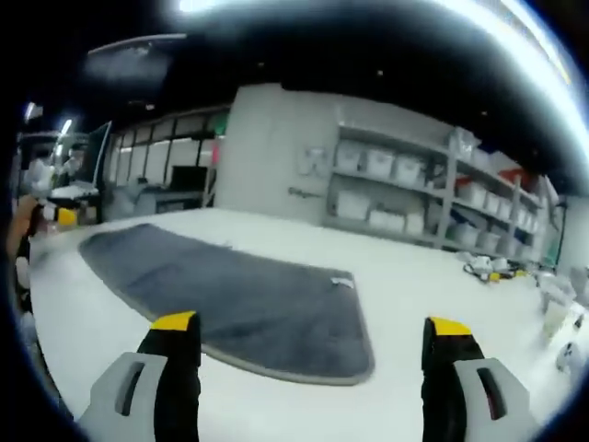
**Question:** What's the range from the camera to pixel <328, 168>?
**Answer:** 204.4 cm

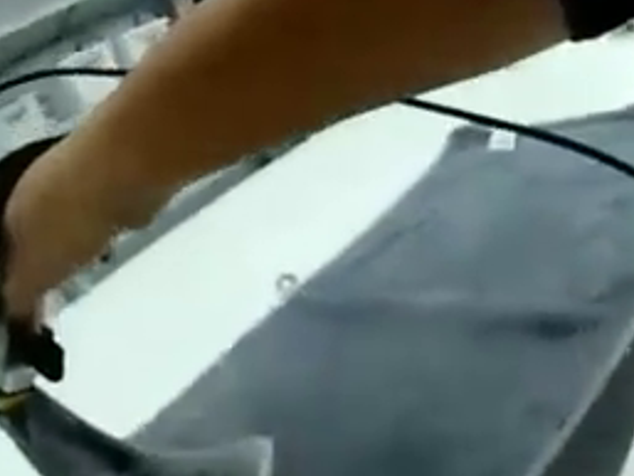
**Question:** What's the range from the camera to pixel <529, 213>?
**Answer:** 42.8 cm

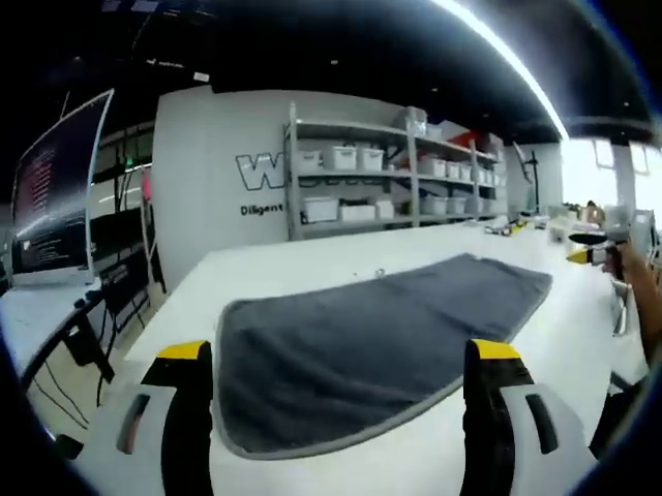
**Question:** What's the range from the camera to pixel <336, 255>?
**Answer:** 75.8 cm

